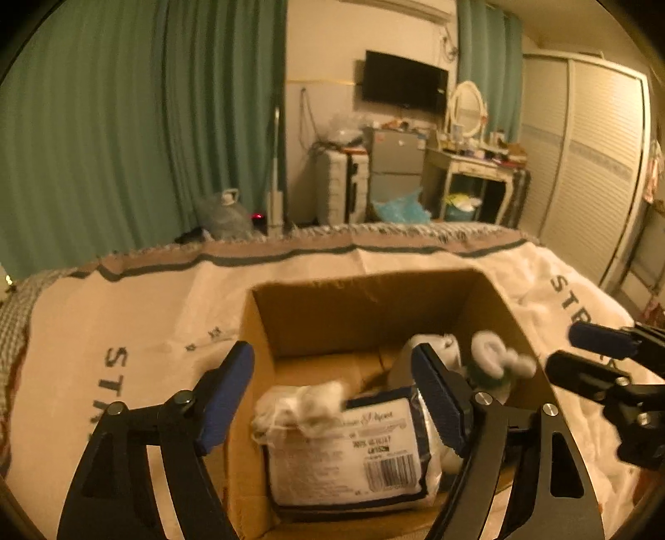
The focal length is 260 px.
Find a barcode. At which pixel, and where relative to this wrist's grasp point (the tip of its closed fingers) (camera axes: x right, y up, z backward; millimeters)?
[392, 473], offset (37, -80, 14)

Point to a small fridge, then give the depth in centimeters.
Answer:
(395,165), 155.4 centimeters

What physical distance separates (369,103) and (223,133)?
3.647ft

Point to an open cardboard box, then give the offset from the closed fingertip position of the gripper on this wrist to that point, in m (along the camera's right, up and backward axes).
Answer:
(366,307), offset (0.033, 0.010, -0.099)

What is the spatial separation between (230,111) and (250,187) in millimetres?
648

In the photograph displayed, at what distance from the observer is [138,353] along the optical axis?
24.6 centimetres

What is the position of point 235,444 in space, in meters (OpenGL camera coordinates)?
(-0.051, -0.089, -0.110)

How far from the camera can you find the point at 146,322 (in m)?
0.28

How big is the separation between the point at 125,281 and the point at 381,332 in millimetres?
411

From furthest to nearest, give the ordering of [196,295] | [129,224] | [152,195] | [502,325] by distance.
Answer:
[152,195], [129,224], [196,295], [502,325]

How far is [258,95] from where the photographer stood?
1472 millimetres

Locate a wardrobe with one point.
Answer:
(589,165)

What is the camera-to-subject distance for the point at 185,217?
1.80 metres

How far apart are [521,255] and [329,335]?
45.5cm

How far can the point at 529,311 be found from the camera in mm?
314

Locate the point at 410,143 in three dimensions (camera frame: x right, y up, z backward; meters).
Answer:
(0.543, 0.917, -1.492)

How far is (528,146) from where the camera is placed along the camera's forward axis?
5.583 feet

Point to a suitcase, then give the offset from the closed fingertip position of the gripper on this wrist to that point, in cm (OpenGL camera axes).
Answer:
[341,187], offset (7.3, 62.4, -142.8)

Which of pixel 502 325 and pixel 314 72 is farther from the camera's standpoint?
pixel 314 72

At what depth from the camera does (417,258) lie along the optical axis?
41.5 cm

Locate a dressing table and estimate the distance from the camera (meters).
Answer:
(474, 165), 1.571 meters

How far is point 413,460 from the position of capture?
0.392 feet

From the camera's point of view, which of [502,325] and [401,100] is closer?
[502,325]
